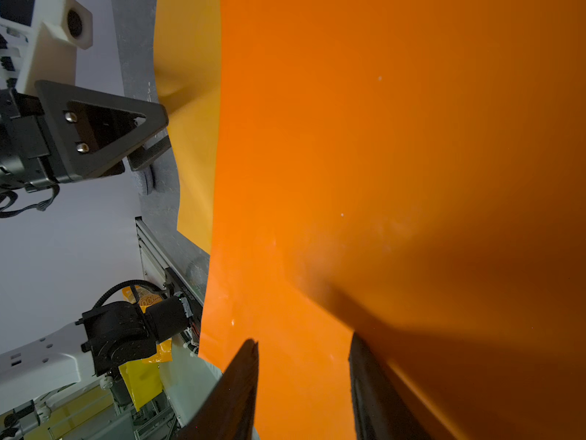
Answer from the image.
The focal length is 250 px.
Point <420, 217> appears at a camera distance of 6.5 centimeters.
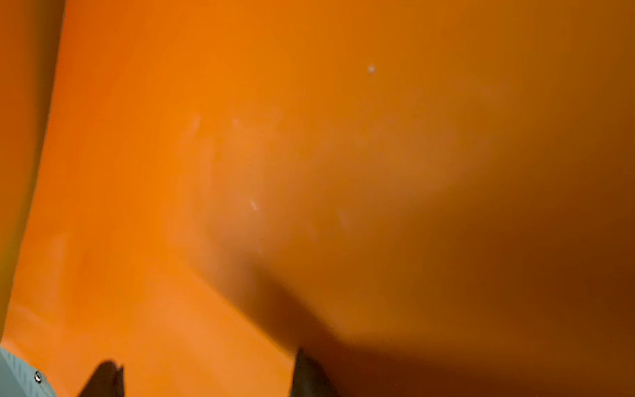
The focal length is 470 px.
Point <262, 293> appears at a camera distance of 9.9 centimeters.
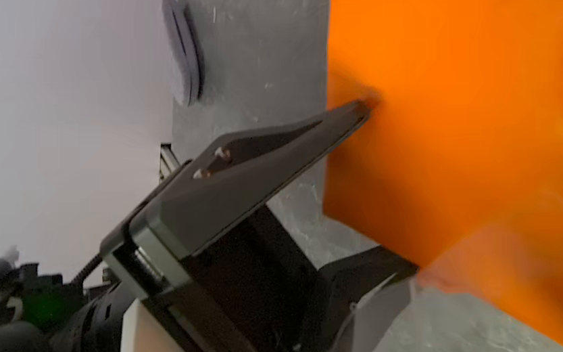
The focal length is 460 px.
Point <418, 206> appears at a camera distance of 14.6 centimeters.
